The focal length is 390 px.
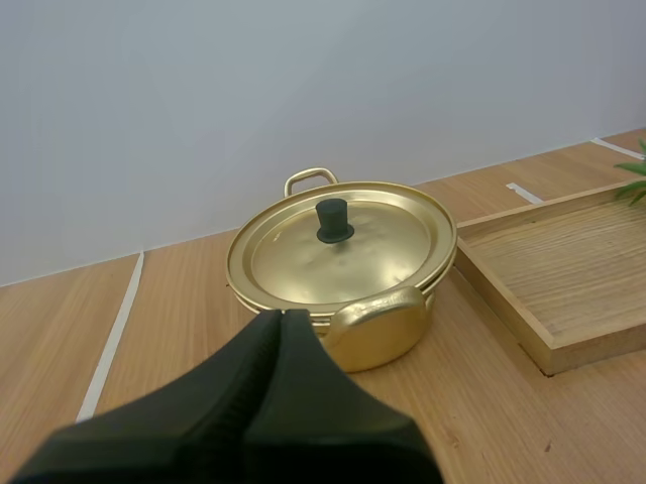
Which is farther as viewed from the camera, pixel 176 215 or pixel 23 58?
pixel 176 215

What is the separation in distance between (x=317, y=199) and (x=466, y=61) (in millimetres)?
261

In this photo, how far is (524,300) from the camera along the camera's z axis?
29.6 centimetres

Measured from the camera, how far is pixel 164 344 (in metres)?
0.334

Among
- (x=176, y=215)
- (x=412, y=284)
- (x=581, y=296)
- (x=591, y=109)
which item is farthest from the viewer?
(x=591, y=109)

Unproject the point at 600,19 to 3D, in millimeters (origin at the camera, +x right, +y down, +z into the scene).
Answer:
(319, -262, 459)

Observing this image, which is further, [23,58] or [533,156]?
[533,156]

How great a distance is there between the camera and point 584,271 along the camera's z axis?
0.310 meters

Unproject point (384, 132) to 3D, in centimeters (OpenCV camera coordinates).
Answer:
(6.5, -13.1, 47.4)

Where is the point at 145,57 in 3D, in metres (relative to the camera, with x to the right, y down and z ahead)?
(-0.182, -0.181, 0.384)

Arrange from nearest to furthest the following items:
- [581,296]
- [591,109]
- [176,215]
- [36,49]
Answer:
[581,296], [36,49], [176,215], [591,109]

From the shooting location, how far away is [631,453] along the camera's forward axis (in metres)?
0.203

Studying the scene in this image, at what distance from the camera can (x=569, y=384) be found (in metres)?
0.242

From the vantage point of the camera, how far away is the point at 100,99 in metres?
0.393

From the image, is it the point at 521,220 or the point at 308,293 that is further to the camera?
the point at 521,220

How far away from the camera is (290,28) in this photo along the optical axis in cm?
39.8

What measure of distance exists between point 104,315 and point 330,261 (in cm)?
25.9

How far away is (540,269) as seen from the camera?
322 mm

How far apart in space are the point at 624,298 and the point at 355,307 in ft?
0.708

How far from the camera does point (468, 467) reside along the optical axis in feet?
0.691

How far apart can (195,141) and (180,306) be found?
182 mm

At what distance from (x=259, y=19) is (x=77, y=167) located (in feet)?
0.822

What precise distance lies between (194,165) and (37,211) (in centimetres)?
18.1
